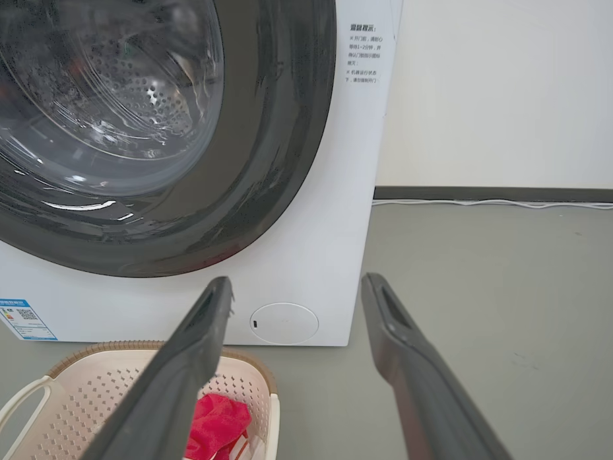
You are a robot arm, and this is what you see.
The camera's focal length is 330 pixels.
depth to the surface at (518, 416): 491 millimeters
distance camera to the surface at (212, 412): 424 millimeters
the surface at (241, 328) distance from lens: 566 millimeters
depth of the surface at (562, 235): 884 millimeters
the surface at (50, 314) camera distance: 538 millimeters
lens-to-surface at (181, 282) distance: 492 millimeters
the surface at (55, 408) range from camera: 406 millimeters
